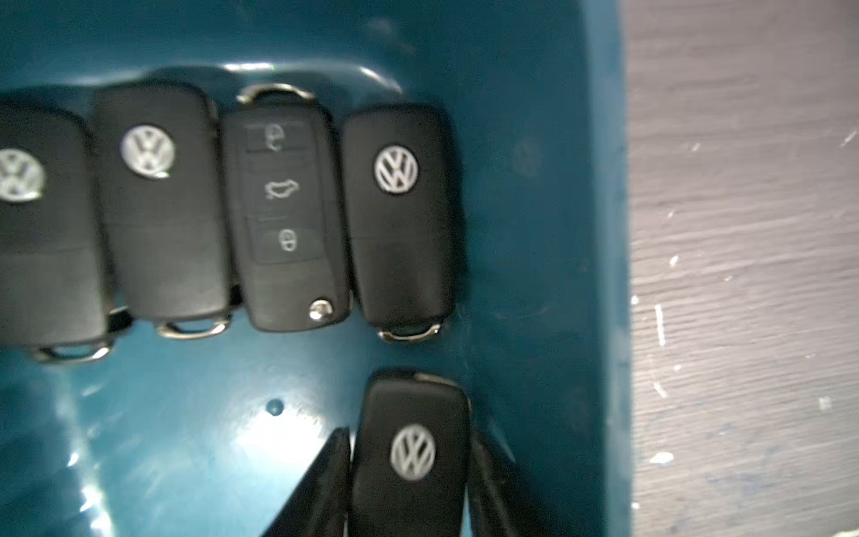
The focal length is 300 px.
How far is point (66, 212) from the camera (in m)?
0.07
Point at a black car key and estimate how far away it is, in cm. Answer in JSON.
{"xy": [275, 135], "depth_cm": 7.5}
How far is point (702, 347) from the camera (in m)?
0.12
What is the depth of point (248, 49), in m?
0.09
